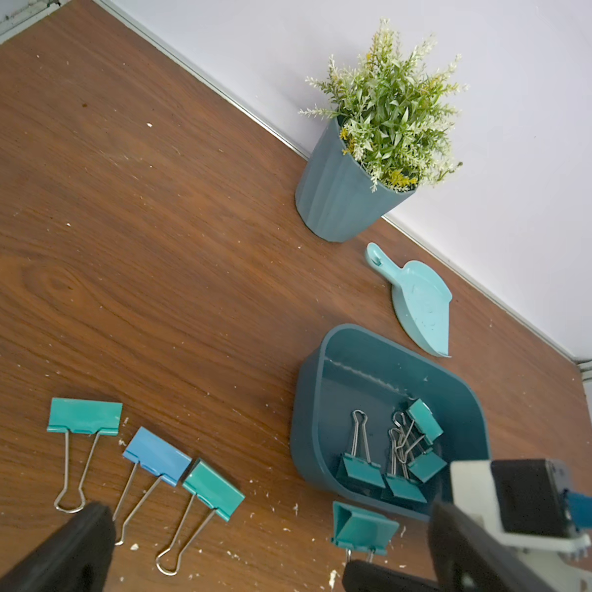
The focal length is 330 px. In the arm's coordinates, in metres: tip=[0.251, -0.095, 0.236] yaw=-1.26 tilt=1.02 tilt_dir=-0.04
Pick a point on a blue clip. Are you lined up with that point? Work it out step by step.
Blue clip: pixel (149, 451)
Where the gripper would land, going straight down: (132, 493)
Gap right in the image ~ 0.006 m
Gap up in the image ~ 0.029 m
Image right, in the arm's axes = (cos(yaw), sin(yaw)) = (cos(-1.26), sin(-1.26)) = (0.306, -0.952)
Image up, in the arm's axes = (-sin(yaw), cos(yaw)) = (0.952, 0.306)
Move = gap right * image right + gap up * image up = 0.006 * (0.306, -0.952) + 0.029 * (0.952, 0.306) = (0.029, 0.003) m
New position = tip + move = (0.251, -0.095) + (0.029, 0.003) = (0.280, -0.092) m
Length of the move = sqrt(0.029**2 + 0.003**2) = 0.029 m
Lined up (within 0.02 m)? 0.029 >= 0.02, so no
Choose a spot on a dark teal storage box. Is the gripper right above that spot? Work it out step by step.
Dark teal storage box: pixel (362, 373)
Where the gripper would land, going straight down: (132, 493)
Gap right in the image ~ 0.258 m
Gap up in the image ~ 0.126 m
Image right, in the arm's axes = (cos(yaw), sin(yaw)) = (cos(-1.26), sin(-1.26)) = (0.306, -0.952)
Image up, in the arm's axes = (-sin(yaw), cos(yaw)) = (0.952, 0.306)
Move = gap right * image right + gap up * image up = 0.258 * (0.306, -0.952) + 0.126 * (0.952, 0.306) = (0.199, -0.207) m
New position = tip + move = (0.251, -0.095) + (0.199, -0.207) = (0.450, -0.302) m
Length of the move = sqrt(0.199**2 + (-0.207)**2) = 0.287 m
Lined up (within 0.02 m)? 0.287 >= 0.02, so no
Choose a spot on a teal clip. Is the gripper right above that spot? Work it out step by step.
Teal clip: pixel (76, 416)
Where the gripper would land, going straight down: (132, 493)
Gap right in the image ~ -0.053 m
Gap up in the image ~ 0.052 m
Image right, in the arm's axes = (cos(yaw), sin(yaw)) = (cos(-1.26), sin(-1.26)) = (0.306, -0.952)
Image up, in the arm's axes = (-sin(yaw), cos(yaw)) = (0.952, 0.306)
Move = gap right * image right + gap up * image up = -0.053 * (0.306, -0.952) + 0.052 * (0.952, 0.306) = (0.033, 0.066) m
New position = tip + move = (0.251, -0.095) + (0.033, 0.066) = (0.284, -0.029) m
Length of the move = sqrt(0.033**2 + 0.066**2) = 0.074 m
Lined up (within 0.02 m)? 0.074 >= 0.02, so no
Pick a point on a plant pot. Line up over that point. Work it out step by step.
Plant pot: pixel (340, 206)
Where the gripper would land, going straight down: (132, 493)
Gap right in the image ~ 0.191 m
Gap up in the image ~ 0.308 m
Image right, in the arm's axes = (cos(yaw), sin(yaw)) = (cos(-1.26), sin(-1.26)) = (0.306, -0.952)
Image up, in the arm's axes = (-sin(yaw), cos(yaw)) = (0.952, 0.306)
Move = gap right * image right + gap up * image up = 0.191 * (0.306, -0.952) + 0.308 * (0.952, 0.306) = (0.352, -0.088) m
New position = tip + move = (0.251, -0.095) + (0.352, -0.088) = (0.603, -0.183) m
Length of the move = sqrt(0.352**2 + (-0.088)**2) = 0.363 m
Lined up before the move (within 0.02 m)? 0.363 >= 0.02, so no
